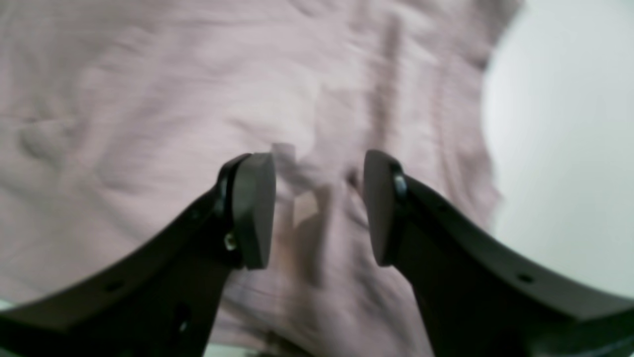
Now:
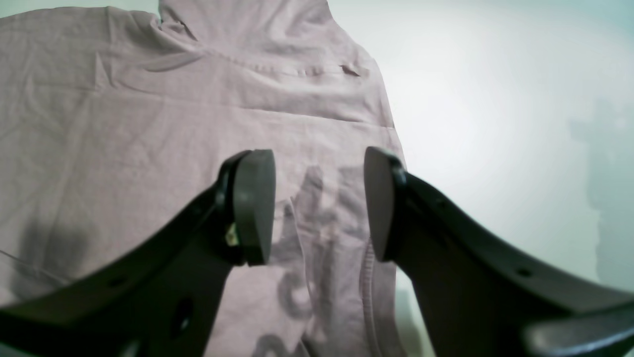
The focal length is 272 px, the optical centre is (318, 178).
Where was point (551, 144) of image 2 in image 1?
[611, 162]
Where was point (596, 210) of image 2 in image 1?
out of view
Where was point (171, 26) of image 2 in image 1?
out of view
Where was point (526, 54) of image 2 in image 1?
[568, 16]
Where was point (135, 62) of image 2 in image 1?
out of view
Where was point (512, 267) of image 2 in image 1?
on the gripper
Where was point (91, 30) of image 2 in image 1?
out of view
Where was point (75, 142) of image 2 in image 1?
out of view
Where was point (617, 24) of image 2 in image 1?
out of view
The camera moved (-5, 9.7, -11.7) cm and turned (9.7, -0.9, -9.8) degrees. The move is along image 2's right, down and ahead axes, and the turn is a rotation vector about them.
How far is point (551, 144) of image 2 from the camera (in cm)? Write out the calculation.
In image 1: (611, 162)
Lens distortion: small
Corrected for the turn = (611, 162) rotated by (-9.7, 0.9, 9.8) degrees = (621, 261)
Shift in y = 261 - 144 = 117 px
Pixels from centre = 261 - 178 = 83 px
Depth = (focal length * move down - pixels from centre * move ahead) / shift = (272 * 9.7 - 83 * (-11.7)) / 117 = (2638.4 - (-971.1)) / 117 = 3609.5 / 117 = 30.9 cm
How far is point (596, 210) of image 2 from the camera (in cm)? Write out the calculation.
In image 1: out of view, so can't triangulate
Depth ~ 29.8 cm
